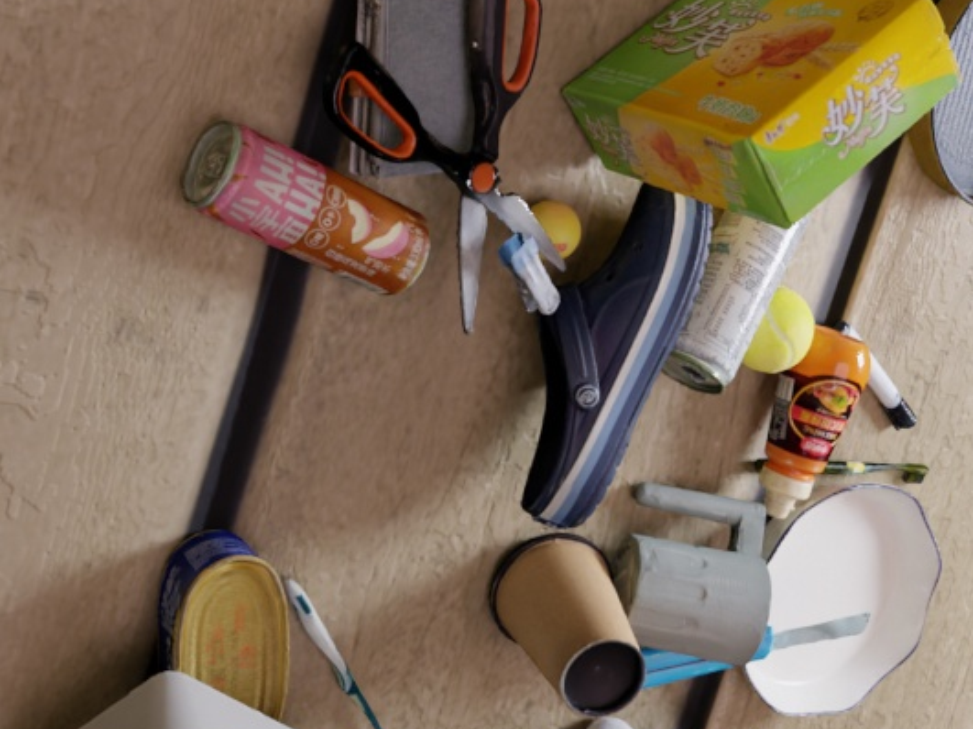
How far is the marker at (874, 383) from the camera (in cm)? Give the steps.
Opposite edges: (837, 323), (910, 428)
Real size across the view ≈ 10.2 cm
Size in pixels = √((910 - 837)² + (428 - 323)²) = 128 px
Focal length ≈ 1680 px
Distance = focal length · real size / size in pixels = 1680 · 10.2 / 128 = 133.9 cm
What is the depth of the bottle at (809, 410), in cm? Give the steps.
Opposite edges: (858, 338), (769, 516)
Real size across the view ≈ 15.1 cm
Size in pixels = √((858 - 769)² + (516 - 338)²) = 199 px
Distance = focal length · real size / size in pixels = 1680 · 15.1 / 199 = 127.5 cm
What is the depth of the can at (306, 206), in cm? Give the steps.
Opposite edges: (188, 153), (424, 266)
Real size across the view ≈ 15.7 cm
Size in pixels = √((424 - 188)² + (266 - 153)²) = 262 px
Distance = focal length · real size / size in pixels = 1680 · 15.7 / 262 = 100.7 cm
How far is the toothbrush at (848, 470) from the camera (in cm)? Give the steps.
Opposite edges: (748, 468), (928, 473)
Real size across the view ≈ 14.5 cm
Size in pixels = √((928 - 748)² + (473 - 468)²) = 180 px
Distance = focal length · real size / size in pixels = 1680 · 14.5 / 180 = 135.3 cm
